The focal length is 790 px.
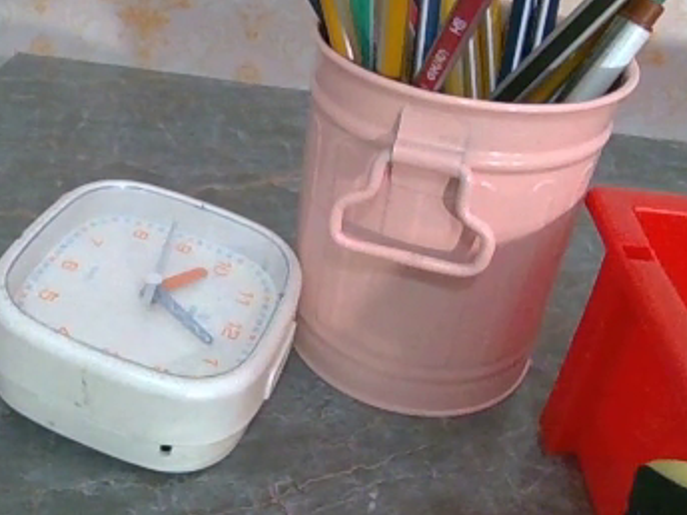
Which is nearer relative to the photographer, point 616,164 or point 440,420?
point 440,420

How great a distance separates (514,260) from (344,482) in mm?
83

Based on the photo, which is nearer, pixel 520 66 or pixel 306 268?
pixel 520 66

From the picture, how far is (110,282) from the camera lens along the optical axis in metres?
0.25

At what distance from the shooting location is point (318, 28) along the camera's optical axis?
23.0 centimetres

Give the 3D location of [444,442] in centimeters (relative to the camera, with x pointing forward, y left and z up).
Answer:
(26.3, -3.1, -5.9)

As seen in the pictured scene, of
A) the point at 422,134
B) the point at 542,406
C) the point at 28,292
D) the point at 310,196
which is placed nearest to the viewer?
the point at 422,134

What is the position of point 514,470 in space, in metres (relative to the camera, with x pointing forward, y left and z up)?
(0.259, -0.052, -0.066)

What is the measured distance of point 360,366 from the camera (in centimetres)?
26.4

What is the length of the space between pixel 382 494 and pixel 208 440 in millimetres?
55

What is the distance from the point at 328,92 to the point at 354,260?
0.168 feet

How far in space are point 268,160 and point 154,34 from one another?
0.514 ft

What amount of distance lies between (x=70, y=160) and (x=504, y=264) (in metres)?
0.23

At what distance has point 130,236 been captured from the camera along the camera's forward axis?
263 millimetres

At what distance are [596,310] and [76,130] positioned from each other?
0.928 feet

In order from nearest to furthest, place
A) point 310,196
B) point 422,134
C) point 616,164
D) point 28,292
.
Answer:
point 422,134 < point 28,292 < point 310,196 < point 616,164

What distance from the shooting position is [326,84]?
0.23 meters

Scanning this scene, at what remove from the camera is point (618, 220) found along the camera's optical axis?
23.4cm

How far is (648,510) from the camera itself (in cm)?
9.6

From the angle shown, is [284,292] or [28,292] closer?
[28,292]

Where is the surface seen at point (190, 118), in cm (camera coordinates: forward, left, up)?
(43.1, 8.6, 7.8)

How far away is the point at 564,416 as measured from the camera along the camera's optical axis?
0.852ft

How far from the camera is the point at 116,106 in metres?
0.43
